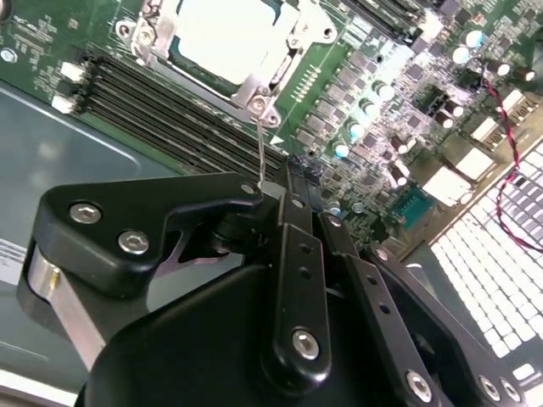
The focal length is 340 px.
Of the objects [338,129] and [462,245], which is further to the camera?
[338,129]

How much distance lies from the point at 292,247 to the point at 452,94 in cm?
16.1

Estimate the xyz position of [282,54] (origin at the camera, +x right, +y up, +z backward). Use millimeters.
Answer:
(7, 79, -179)

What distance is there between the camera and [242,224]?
0.355 ft

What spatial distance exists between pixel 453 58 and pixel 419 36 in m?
0.028

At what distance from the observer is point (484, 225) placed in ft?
0.573

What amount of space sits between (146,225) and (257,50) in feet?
0.436

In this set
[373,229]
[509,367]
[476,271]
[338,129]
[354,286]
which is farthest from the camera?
[373,229]

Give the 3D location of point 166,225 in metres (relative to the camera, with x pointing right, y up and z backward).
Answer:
(-0.025, -0.006, -0.082)

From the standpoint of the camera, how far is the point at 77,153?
0.672 feet

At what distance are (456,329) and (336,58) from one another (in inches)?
5.82

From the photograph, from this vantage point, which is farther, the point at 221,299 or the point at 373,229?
the point at 373,229

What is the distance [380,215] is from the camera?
9.20 inches

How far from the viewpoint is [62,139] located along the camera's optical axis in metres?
0.202

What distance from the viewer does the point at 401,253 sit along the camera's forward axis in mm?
219

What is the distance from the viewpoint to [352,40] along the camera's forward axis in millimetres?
180

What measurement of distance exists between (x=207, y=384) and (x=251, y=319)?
0.059 ft

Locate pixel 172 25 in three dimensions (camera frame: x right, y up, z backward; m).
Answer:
(-0.050, 0.091, -0.172)

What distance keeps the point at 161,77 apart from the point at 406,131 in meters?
0.148

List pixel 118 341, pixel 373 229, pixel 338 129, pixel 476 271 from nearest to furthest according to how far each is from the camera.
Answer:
pixel 118 341 < pixel 476 271 < pixel 338 129 < pixel 373 229

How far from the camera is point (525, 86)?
0.598 ft

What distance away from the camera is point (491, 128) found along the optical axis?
0.611ft
